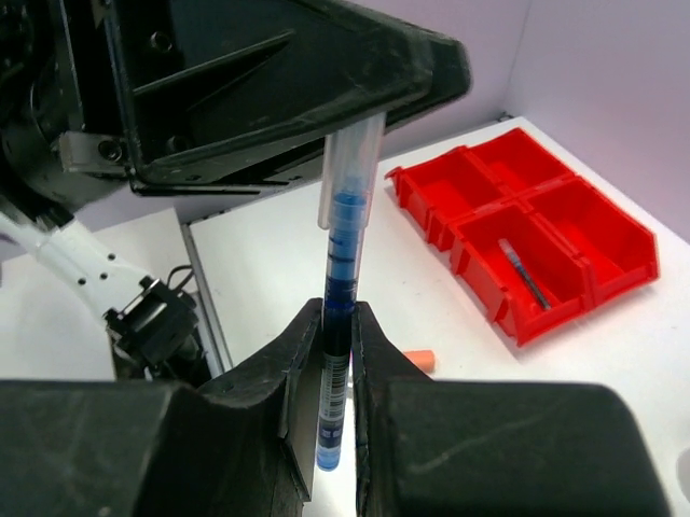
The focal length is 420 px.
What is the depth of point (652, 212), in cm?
68.9
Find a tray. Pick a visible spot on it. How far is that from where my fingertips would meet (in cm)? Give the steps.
Where the fingertips would meet: pixel (337, 309), depth ≈ 14.9 cm
Tray: pixel (519, 319), depth ≈ 51.4 cm
Ahead = object depth - fingertip depth = 51.4 - 14.9 = 36.5 cm
Right of the fingertips ≈ 20.6 cm
Down from the fingertips ≈ 5.9 cm
Straight-line distance = sqrt(ahead^2 + right^2 + down^2) = sqrt(36.5^2 + 20.6^2 + 5.9^2) = 42.3 cm
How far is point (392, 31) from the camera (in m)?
0.09
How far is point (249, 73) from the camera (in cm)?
11.4
